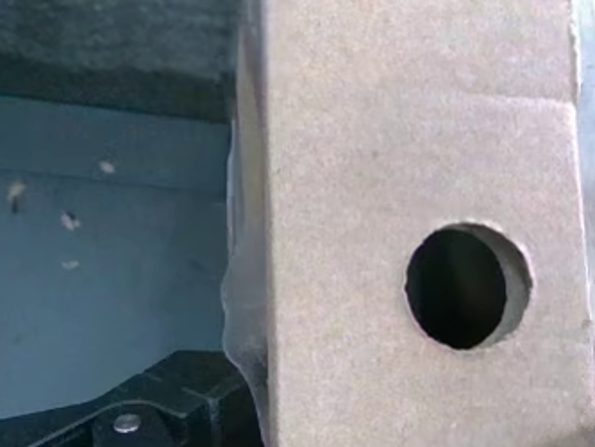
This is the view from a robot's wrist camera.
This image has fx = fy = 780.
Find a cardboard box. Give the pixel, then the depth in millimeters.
424,211, 117 mm
